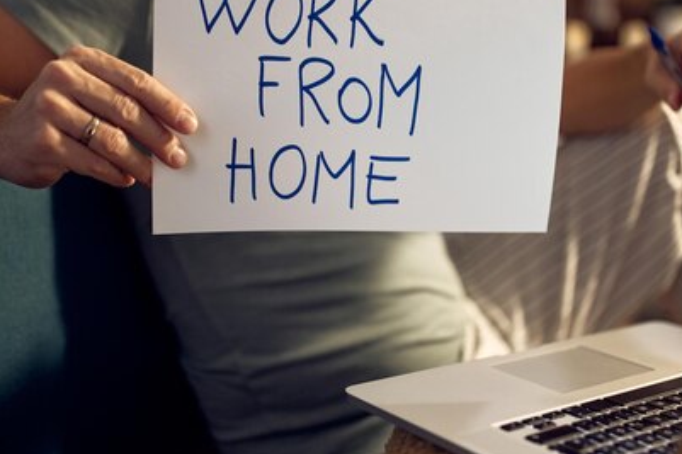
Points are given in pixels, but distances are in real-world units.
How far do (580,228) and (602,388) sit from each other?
0.41 m

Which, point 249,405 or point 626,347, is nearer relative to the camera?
point 626,347

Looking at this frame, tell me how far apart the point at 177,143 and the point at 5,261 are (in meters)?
0.22

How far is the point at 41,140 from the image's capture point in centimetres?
59

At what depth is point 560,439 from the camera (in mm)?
516

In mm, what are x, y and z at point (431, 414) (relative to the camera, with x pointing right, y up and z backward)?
(58, -119, -554)

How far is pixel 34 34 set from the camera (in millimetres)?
785

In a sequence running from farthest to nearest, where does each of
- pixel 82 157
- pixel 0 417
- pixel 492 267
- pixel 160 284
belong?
pixel 492 267 → pixel 160 284 → pixel 0 417 → pixel 82 157

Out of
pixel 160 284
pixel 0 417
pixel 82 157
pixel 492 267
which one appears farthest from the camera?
pixel 492 267

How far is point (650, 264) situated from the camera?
3.15 feet

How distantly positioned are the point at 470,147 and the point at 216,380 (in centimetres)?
37

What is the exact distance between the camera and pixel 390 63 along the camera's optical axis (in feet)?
2.10

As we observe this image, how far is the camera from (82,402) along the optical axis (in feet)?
2.76

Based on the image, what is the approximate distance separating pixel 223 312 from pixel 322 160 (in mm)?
251

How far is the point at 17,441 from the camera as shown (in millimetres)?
764

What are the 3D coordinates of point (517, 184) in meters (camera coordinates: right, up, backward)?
(0.14, 0.03, -0.69)

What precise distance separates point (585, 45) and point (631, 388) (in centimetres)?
305

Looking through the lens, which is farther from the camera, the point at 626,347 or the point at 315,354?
the point at 315,354

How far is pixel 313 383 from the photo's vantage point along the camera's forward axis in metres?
0.84

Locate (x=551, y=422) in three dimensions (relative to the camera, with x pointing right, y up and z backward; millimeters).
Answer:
(132, -122, -541)

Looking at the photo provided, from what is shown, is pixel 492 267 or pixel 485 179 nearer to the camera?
pixel 485 179

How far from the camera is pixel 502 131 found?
68 centimetres

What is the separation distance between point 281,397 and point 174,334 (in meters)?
0.17
